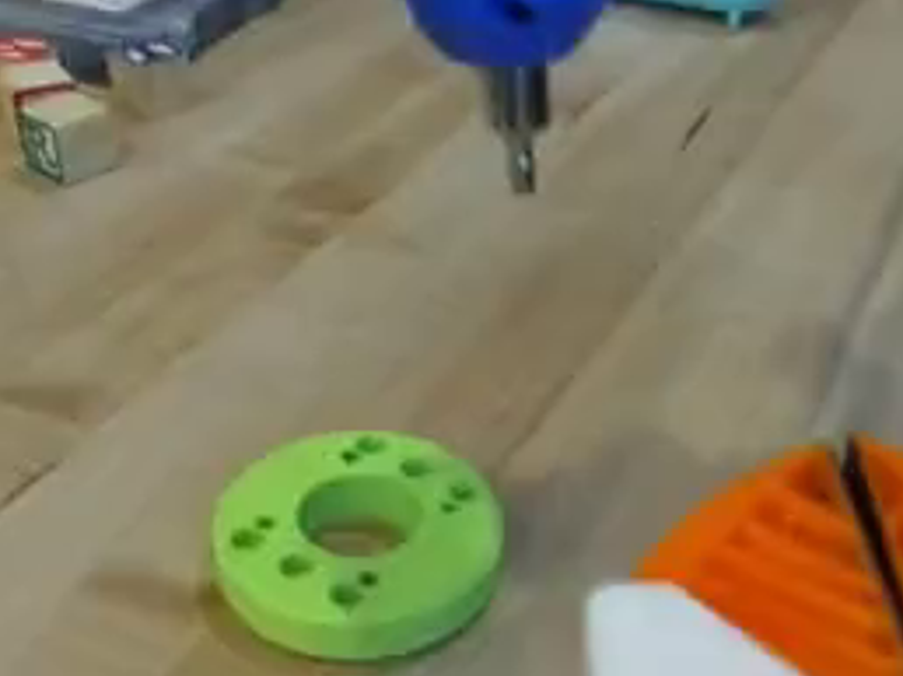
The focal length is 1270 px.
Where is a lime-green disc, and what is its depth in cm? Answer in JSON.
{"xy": [355, 520], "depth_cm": 41.1}
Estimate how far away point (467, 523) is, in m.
0.392
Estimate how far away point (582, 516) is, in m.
0.428
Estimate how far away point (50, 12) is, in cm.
66.4
